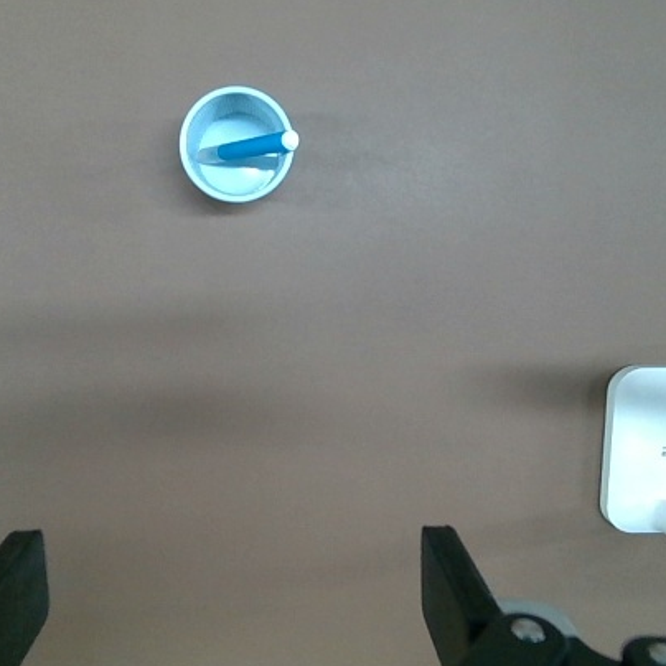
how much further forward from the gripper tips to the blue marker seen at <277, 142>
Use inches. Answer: 13.7
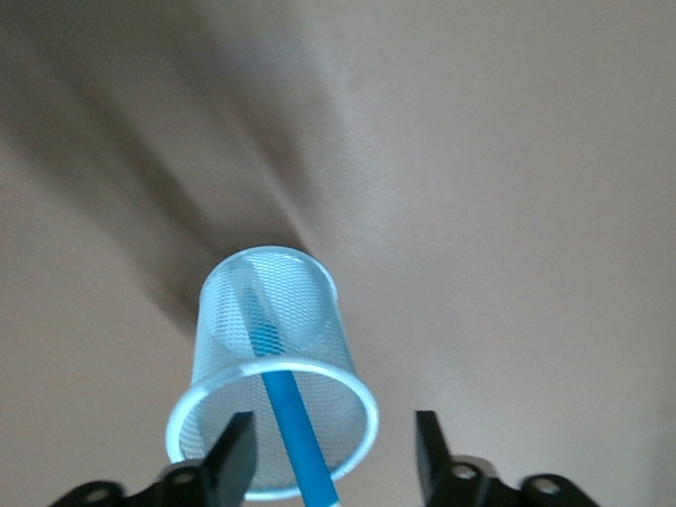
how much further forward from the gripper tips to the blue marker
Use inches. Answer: 1.1
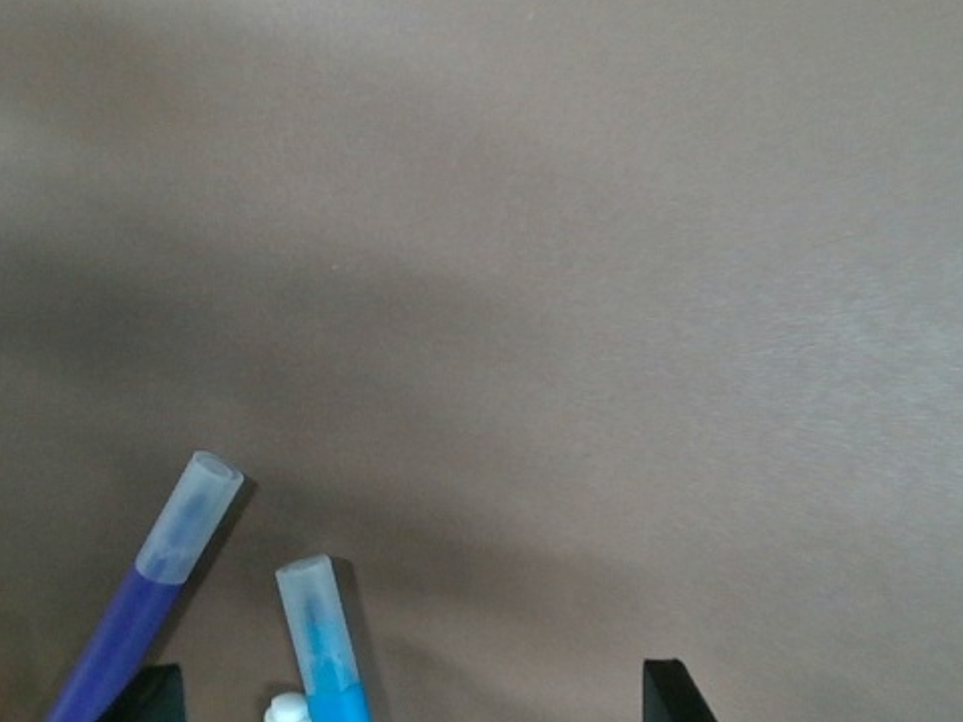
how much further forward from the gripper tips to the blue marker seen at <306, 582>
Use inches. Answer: 1.7
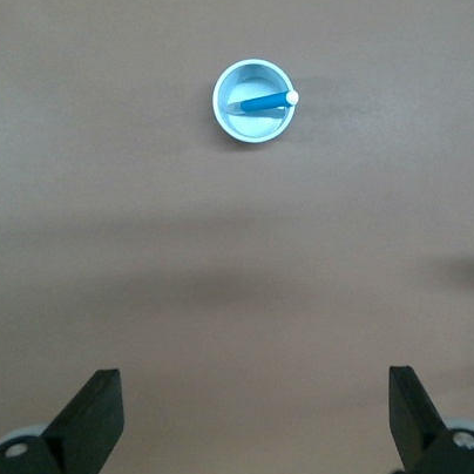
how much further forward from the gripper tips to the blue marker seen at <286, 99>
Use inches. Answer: 13.3
